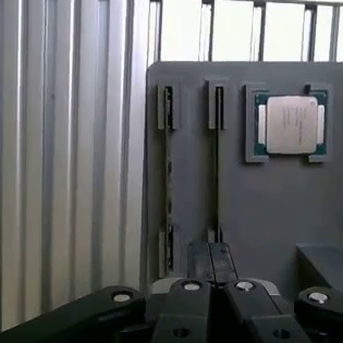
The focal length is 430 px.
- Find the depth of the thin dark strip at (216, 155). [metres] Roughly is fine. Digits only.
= 0.33
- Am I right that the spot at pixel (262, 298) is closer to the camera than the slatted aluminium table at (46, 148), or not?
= yep
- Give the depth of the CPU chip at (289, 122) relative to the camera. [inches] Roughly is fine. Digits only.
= 12
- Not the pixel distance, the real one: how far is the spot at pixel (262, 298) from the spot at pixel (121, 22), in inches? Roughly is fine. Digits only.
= 11
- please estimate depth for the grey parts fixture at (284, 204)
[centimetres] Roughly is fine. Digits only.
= 34
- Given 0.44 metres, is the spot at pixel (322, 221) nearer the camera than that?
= yep
